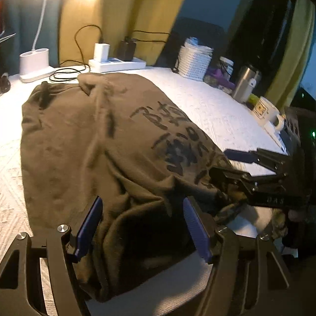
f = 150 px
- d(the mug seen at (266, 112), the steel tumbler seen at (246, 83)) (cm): 12.7
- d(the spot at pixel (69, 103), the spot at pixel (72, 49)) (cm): 29.3
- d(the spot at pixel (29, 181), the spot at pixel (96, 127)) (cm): 10.6
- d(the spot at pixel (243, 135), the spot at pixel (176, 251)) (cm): 32.8
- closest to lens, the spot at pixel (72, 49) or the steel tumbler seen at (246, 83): spot at pixel (72, 49)
